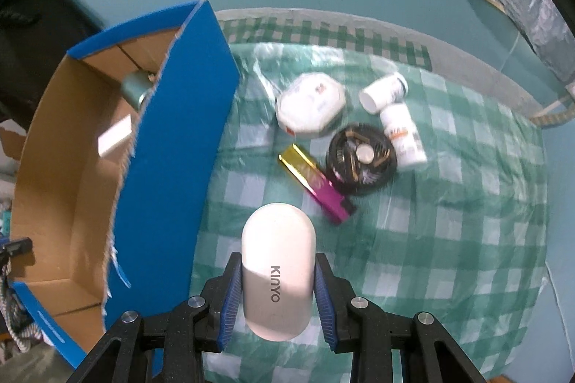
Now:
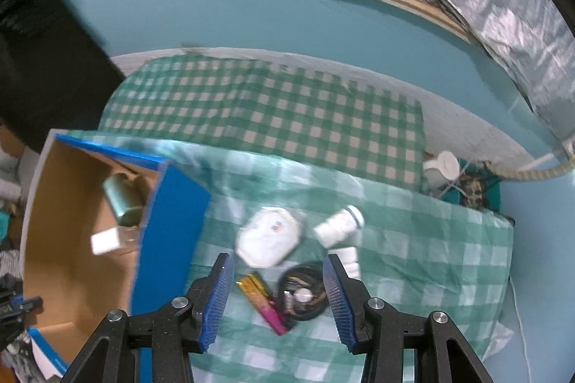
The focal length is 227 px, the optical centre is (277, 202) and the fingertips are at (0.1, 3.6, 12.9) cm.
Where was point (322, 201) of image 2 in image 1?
[360, 75]
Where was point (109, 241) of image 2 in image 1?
[119, 134]
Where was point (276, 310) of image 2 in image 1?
[329, 185]
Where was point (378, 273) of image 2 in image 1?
[433, 146]
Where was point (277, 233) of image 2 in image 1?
[321, 94]
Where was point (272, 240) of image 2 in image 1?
[317, 101]
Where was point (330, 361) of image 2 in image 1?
[402, 264]
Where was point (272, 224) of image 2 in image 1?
[315, 86]
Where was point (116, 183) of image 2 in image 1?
[136, 75]
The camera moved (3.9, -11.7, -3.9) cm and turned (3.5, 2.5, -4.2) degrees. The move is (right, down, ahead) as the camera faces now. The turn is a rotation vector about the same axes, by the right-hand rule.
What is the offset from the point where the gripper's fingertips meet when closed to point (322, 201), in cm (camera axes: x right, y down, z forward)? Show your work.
Same point in image 1: (360, 75)
Lens distortion: too large to triangulate
Depth ≈ 25.8 cm
Right of the camera = (x - centre x) * depth / focal length = (322 - 277) * 25.8 / 227 = 5.1 cm
Down from the camera = (y - centre y) * depth / focal length = (201 - 202) * 25.8 / 227 = -0.1 cm
Offset = (right, down, depth) - fingertips = (5.1, -0.1, 25.8) - (0.1, 3.6, 12.9) = (5.0, -3.7, 12.9) cm
If I closed now, would that point be between the fingertips? no
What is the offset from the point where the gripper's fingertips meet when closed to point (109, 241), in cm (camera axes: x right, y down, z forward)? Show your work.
Same point in image 1: (119, 134)
Lens distortion: too large to triangulate
Depth ≈ 21.2 cm
Right of the camera ≈ -19.9 cm
Down from the camera ≈ 4.6 cm
Offset = (right, down, depth) - fingertips = (-19.9, 4.6, 21.2) - (0.1, 3.6, 12.9) = (-20.0, 1.0, 8.3) cm
If I closed now, would that point be between the fingertips? no
